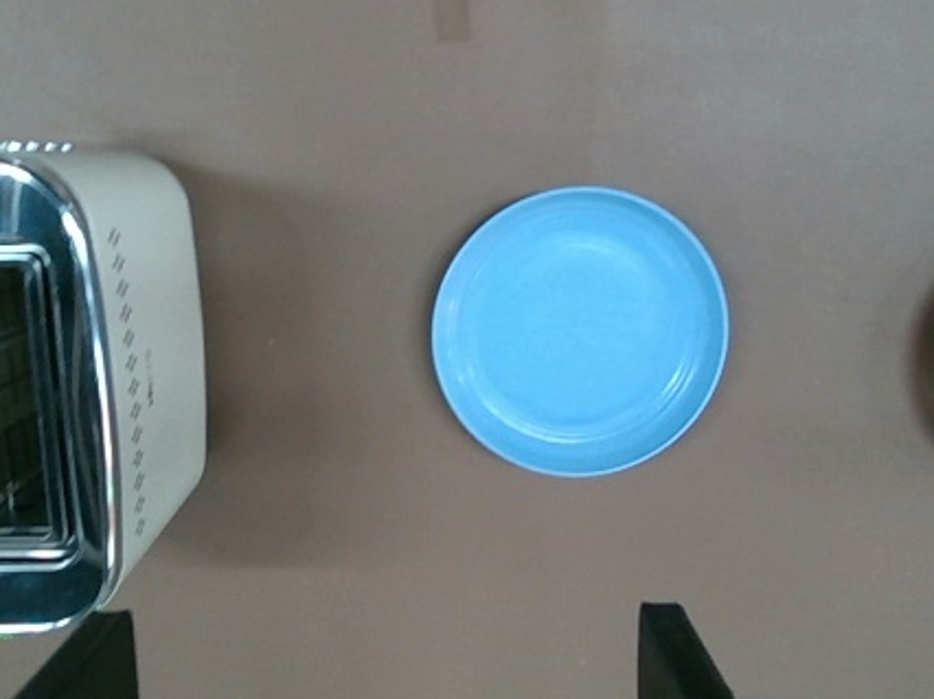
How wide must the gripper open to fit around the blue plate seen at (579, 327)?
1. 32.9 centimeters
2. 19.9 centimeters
2

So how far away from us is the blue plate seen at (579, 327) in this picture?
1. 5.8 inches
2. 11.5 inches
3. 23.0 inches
3

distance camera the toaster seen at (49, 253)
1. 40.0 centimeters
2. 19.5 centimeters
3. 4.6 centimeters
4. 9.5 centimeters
1

